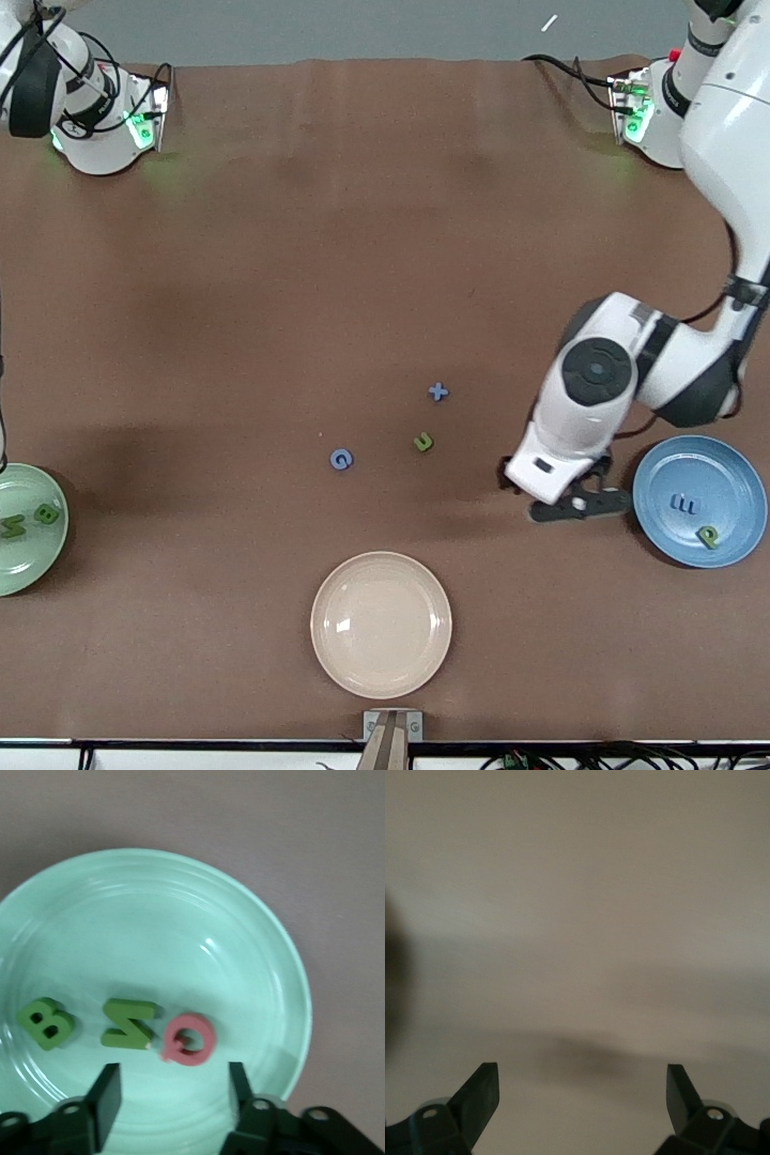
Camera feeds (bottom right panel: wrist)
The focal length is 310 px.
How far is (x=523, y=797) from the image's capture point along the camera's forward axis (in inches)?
8.73

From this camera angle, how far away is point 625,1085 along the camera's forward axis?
217 mm

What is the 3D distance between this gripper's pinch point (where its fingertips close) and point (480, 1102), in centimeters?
5.3

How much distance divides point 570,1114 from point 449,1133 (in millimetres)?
146

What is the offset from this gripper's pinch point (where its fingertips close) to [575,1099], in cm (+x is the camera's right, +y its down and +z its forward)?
(-0.4, 3.4, 5.8)

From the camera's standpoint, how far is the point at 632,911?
215 mm

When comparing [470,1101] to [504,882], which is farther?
[504,882]

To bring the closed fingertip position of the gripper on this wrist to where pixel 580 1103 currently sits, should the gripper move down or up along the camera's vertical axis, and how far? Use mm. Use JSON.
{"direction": "down", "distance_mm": 37}

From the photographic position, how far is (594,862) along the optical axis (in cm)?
21.7

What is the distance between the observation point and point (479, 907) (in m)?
0.227

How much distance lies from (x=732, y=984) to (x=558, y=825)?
6.46 inches

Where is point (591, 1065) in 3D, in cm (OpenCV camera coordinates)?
(1.0, 7.3, 22.0)

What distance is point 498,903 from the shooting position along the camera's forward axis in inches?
8.86

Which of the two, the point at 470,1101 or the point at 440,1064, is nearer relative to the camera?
the point at 470,1101

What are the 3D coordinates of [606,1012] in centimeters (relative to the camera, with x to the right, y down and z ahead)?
(2.0, 3.5, 21.8)

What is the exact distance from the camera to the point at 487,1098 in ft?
0.463

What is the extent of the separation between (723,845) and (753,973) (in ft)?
0.299

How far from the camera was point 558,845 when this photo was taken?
220 mm

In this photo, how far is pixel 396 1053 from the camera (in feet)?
0.771

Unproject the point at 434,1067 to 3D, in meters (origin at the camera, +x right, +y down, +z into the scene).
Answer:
(-0.104, 0.077, 0.232)

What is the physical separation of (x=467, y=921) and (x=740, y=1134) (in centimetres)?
20.5

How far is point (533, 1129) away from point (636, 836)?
8.67 inches

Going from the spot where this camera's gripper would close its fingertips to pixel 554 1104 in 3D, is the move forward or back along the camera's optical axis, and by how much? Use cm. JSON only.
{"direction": "forward", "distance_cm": 5.9}

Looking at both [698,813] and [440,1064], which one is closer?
[698,813]

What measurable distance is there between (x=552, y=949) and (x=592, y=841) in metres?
0.080

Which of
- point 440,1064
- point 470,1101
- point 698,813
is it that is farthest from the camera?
point 440,1064

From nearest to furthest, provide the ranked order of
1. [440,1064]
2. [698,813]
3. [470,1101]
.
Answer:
[470,1101], [698,813], [440,1064]
